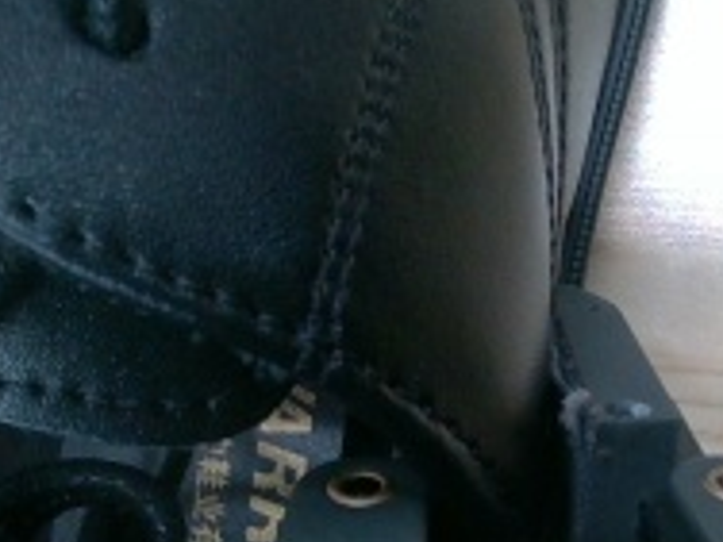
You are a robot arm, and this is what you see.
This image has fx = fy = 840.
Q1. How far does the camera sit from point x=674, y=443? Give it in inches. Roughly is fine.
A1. 3 in.

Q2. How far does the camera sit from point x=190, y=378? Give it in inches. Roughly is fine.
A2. 3 in.

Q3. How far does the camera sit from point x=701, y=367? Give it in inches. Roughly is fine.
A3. 5 in.

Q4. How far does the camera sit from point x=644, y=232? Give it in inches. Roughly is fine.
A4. 5 in.

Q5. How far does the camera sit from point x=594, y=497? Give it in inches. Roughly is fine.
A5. 3 in.

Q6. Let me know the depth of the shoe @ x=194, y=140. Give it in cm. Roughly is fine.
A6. 6 cm.

